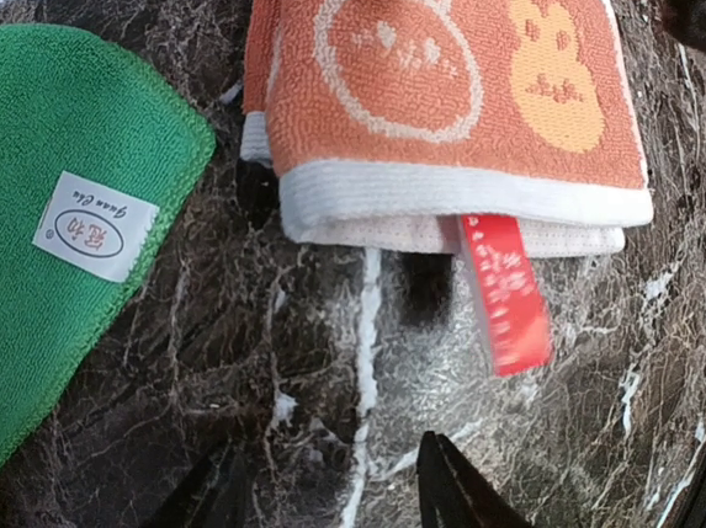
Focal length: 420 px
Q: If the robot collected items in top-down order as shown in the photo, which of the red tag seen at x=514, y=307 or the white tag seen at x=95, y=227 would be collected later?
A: The red tag.
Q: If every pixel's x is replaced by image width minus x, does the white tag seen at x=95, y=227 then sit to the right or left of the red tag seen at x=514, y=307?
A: Right.
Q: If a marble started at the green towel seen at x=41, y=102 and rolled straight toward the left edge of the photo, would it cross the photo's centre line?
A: No.
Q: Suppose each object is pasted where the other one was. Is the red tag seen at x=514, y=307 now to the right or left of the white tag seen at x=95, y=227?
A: Left.
